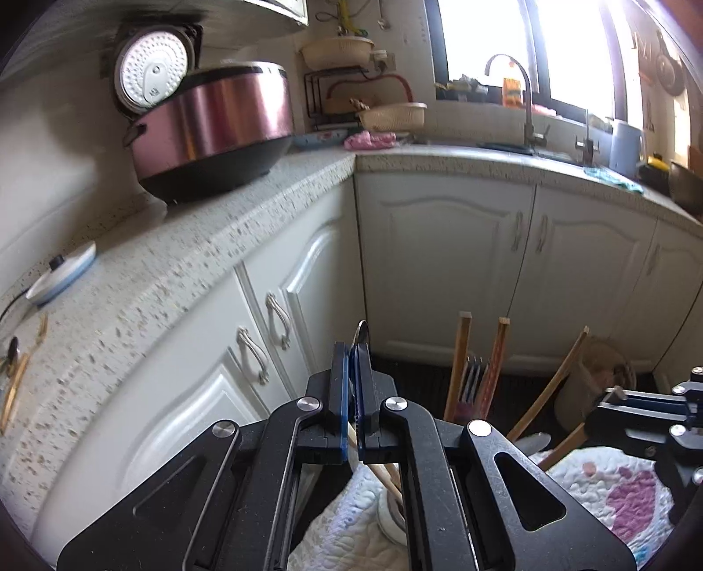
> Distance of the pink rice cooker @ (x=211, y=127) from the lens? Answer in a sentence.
The distance between the lens and the pink rice cooker @ (x=211, y=127) is 12.2 in.
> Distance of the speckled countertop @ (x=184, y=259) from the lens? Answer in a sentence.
The distance between the lens and the speckled countertop @ (x=184, y=259) is 8.1 in.
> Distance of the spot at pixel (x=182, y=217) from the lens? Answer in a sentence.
The distance between the lens and the spot at pixel (x=182, y=217) is 12.9 in.
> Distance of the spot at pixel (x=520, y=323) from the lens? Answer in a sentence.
The distance between the lens and the spot at pixel (x=520, y=323) is 28.3 in.
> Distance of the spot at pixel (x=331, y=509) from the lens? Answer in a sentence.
The distance between the lens and the spot at pixel (x=331, y=509) is 9.6 in.
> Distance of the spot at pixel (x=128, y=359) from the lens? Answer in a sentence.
The distance between the lens and the spot at pixel (x=128, y=359) is 5.9 in.
